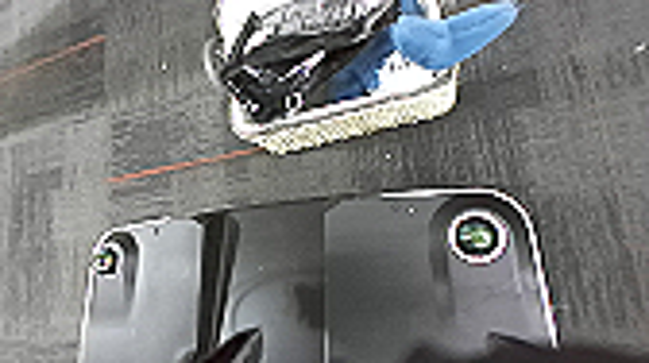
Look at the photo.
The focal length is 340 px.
Under 1900 millimetres from the camera, point [32, 48]?
yes
Estimate the camera's range to point [40, 156]. A rough figure will do. Say it as you would aloud.
one thousand fifty-seven millimetres
Estimate the camera's range to point [562, 167]. A rough figure will do. Say it as you would aloud.
five hundred sixty-seven millimetres
Find the depth of point [465, 90]. A rough figure will do. Say it as you would aloud.
six hundred thirty-five millimetres
how far between point [380, 113] and point [32, 48]
A rough figure will do. Say it as you would aloud.
one thousand two hundred fifty-one millimetres
Which of point [380, 113] or point [523, 241] is the shorter distance from the camera?
point [523, 241]
So how far away from us is point [562, 330] in this picture? A rough figure will do. Say it as you would aloud.
five hundred forty-five millimetres
